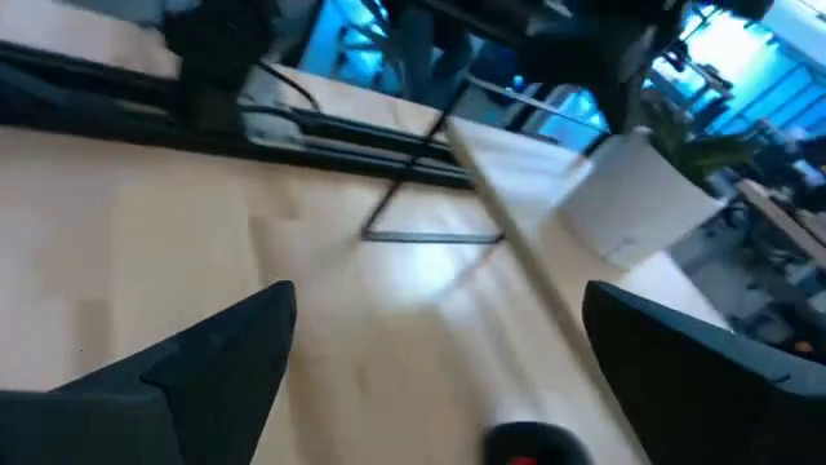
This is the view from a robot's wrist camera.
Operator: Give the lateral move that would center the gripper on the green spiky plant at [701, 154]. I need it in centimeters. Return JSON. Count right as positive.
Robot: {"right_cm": 16.7}
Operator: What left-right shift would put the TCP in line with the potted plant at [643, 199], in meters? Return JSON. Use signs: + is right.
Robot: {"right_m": 0.138}
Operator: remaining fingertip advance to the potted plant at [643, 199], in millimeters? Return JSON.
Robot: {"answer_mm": 163}
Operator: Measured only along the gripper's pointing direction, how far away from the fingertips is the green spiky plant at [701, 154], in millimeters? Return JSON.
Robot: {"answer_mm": 160}
